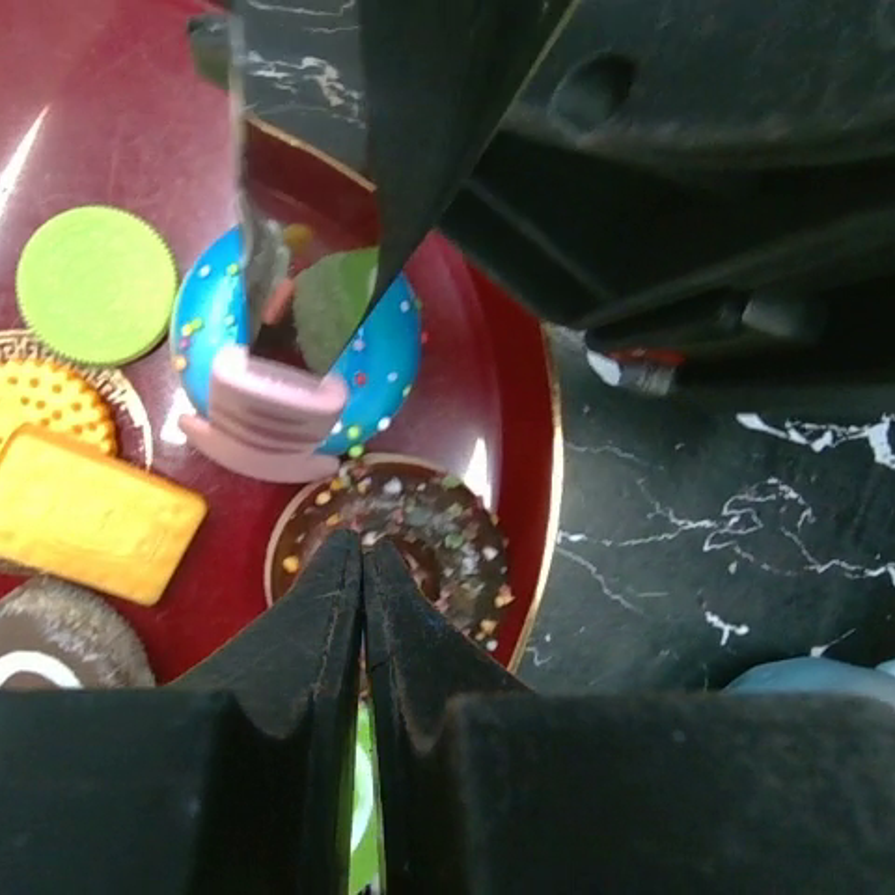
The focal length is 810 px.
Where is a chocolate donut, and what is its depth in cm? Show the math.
Position in the image: (390, 498)
Endpoints: (280, 517), (506, 566)
Apparent size = sqrt((506 - 280)^2 + (566 - 517)^2) = 231 px
Physical size: about 6.3 cm
Distance = focal length * physical size / apparent size = 810 * 6.3 / 231 = 22.1 cm
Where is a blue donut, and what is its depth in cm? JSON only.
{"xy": [379, 364], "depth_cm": 21.1}
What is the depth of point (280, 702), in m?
0.075
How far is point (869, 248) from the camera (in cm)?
7.5
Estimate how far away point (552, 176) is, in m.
0.116
